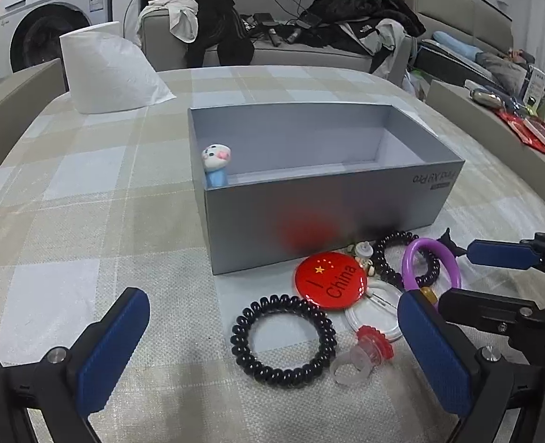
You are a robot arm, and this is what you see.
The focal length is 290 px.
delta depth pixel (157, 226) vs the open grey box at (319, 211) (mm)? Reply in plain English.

34 mm more distance.

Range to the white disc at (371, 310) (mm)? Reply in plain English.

I'd say 154 mm.

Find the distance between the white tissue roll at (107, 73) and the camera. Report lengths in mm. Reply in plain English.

It's 292 mm away.

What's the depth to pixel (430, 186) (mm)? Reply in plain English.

177 mm or so.

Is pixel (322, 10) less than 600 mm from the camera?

No.

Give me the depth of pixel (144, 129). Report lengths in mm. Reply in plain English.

Roughly 288 mm.

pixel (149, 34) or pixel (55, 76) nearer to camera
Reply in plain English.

It looks like pixel (55, 76) is nearer.

